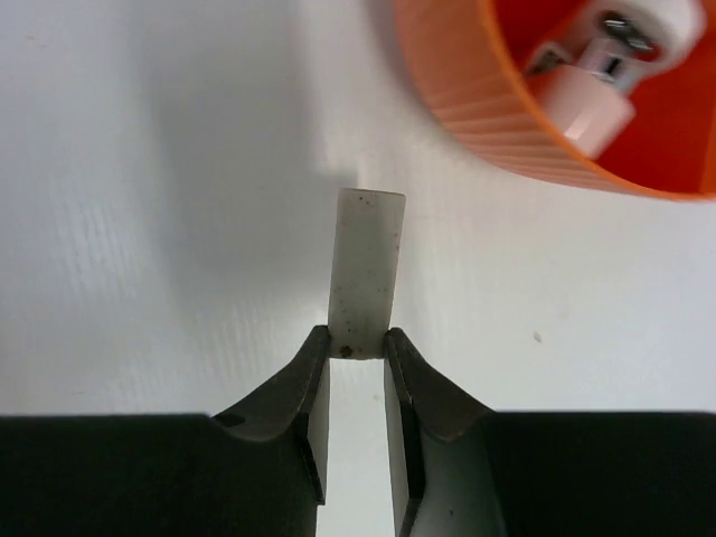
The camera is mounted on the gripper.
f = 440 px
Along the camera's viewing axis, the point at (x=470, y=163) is 0.202 m out.
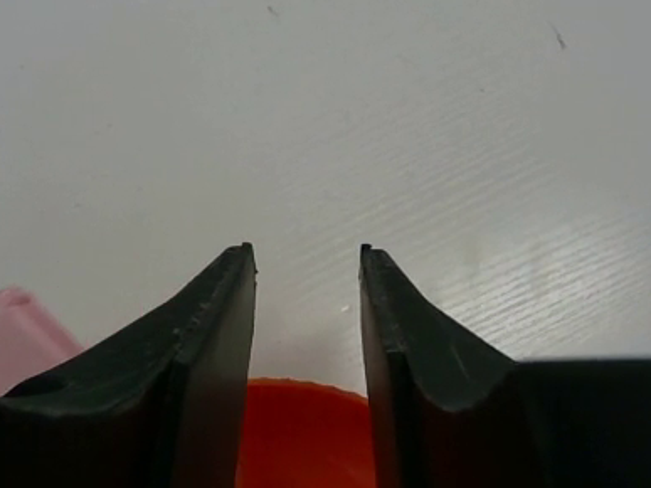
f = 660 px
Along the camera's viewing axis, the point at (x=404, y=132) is 0.284 m out.
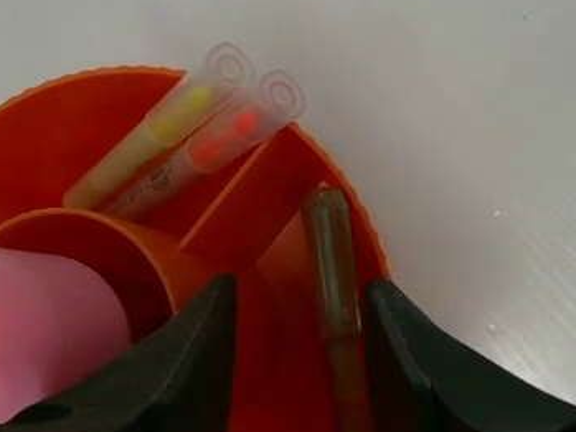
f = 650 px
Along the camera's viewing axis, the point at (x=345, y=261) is 0.197 m out.
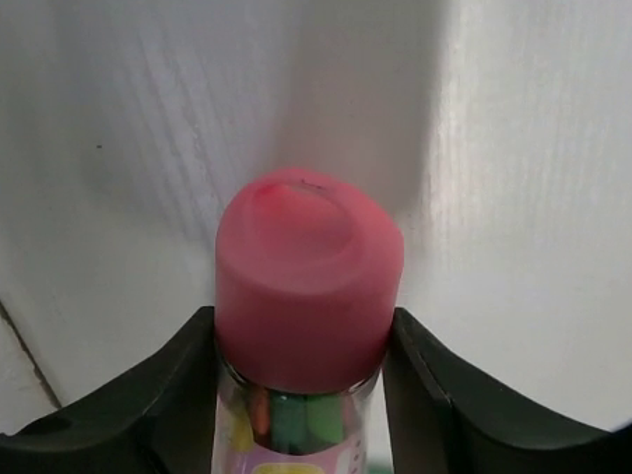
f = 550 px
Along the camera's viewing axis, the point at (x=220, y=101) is 0.137 m out.
